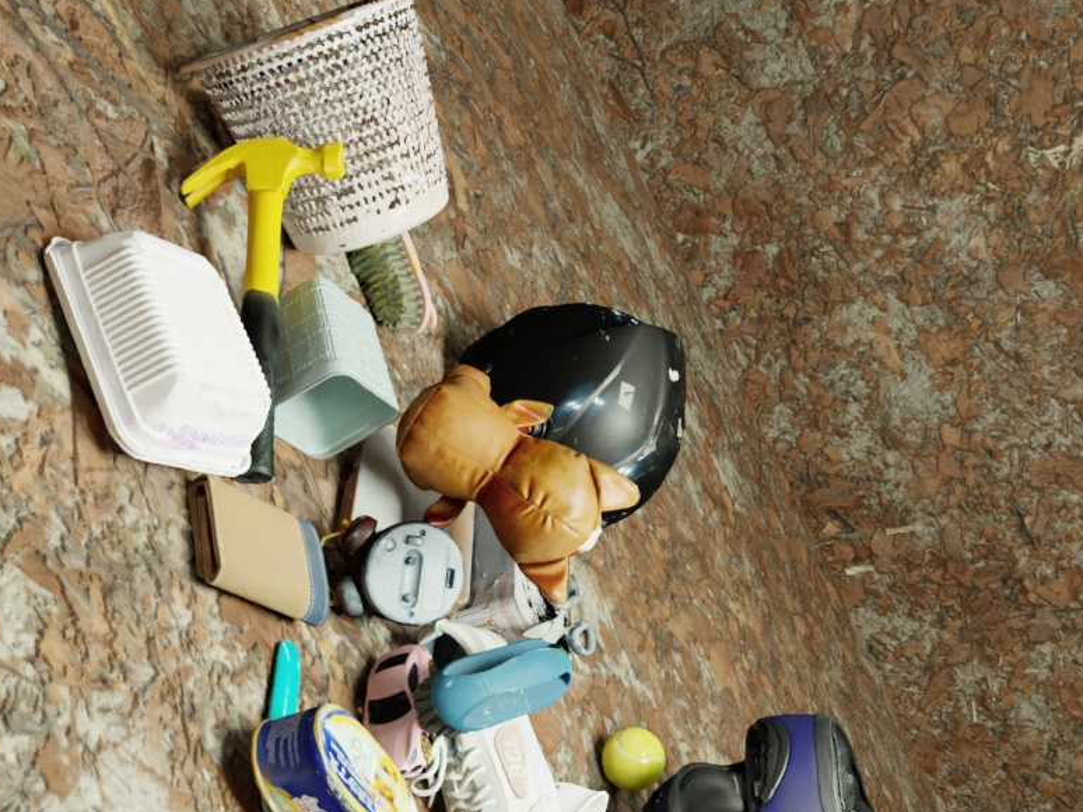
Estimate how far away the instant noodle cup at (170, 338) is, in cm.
88.1
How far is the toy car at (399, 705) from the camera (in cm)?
96.4
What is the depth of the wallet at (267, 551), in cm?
91.2
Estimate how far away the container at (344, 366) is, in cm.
104.9
